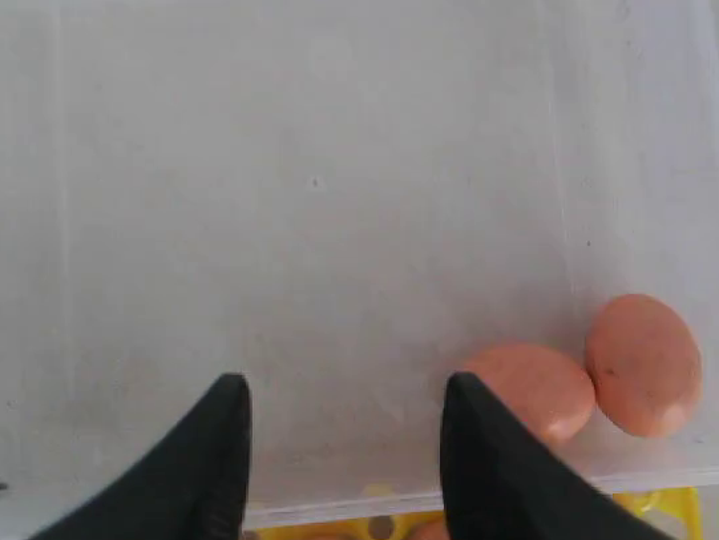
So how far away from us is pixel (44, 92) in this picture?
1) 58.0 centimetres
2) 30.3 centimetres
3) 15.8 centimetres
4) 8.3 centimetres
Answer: 2
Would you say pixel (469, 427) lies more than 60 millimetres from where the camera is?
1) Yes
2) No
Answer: 1
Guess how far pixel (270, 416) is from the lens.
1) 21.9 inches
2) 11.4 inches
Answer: 2
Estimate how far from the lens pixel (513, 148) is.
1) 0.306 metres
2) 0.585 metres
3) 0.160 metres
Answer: 1
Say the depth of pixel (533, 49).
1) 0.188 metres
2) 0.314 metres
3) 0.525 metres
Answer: 2
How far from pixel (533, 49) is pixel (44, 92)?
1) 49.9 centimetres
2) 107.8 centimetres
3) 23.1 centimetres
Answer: 3
